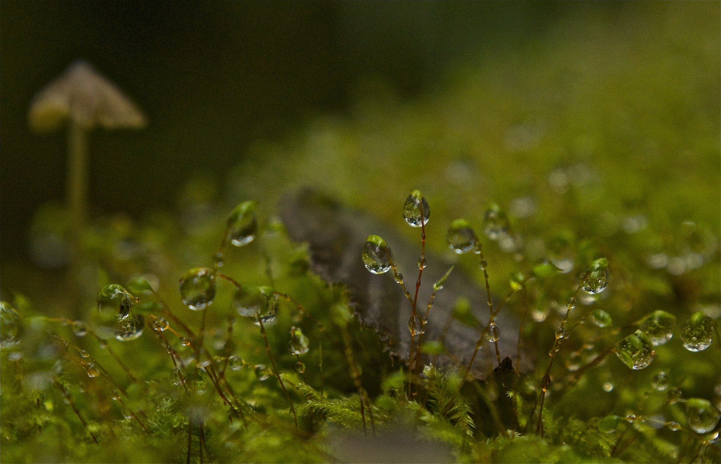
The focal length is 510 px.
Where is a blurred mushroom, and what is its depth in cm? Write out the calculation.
Pixel: (80, 118)
Opposite edges: (74, 283), (84, 62)
Apparent size = √((84 − 74)² + (283 − 62)²) = 221 px
Physical size ≈ 2.7 cm
Distance from the camera = focal length × physical size / apparent size = 510 × 2.7 / 221 = 6.2 cm
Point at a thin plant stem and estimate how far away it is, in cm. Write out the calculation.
Pixel: (552, 358)
Opposite edges: (536, 432), (579, 283)
Apparent size = √((579 − 536)² + (432 − 283)²) = 155 px
Physical size ≈ 1.2 cm
Distance from the camera = focal length × physical size / apparent size = 510 × 1.2 / 155 = 3.9 cm
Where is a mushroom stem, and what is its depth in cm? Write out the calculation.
Pixel: (76, 198)
Opposite edges: (76, 309), (77, 122)
Apparent size = √((77 − 76)² + (309 − 122)²) = 187 px
Physical size ≈ 2.4 cm
Distance from the camera = focal length × physical size / apparent size = 510 × 2.4 / 187 = 6.5 cm
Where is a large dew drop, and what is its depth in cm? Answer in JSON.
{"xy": [243, 224], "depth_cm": 3.9}
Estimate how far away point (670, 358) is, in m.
0.052
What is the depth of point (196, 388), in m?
0.039
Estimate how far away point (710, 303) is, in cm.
5.7
